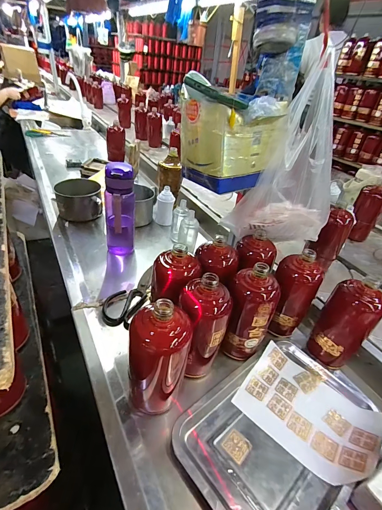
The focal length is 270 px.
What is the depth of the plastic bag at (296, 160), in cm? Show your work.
Endpoints: (334, 50), (230, 230)
True size ≈ 38.2 cm
Size in the image = sqrt((334 - 230)^2 + (230 - 50)^2) = 208 px
Distance = focal length * true size / size in the image = 270 * 38.2 / 208 = 49.6 cm
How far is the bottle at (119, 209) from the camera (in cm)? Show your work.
Endpoints: (119, 162), (119, 255)
True size ≈ 22.8 cm
Size in the image = 255 - 162 = 93 px
Distance = focal length * true size / size in the image = 270 * 22.8 / 93 = 66.2 cm
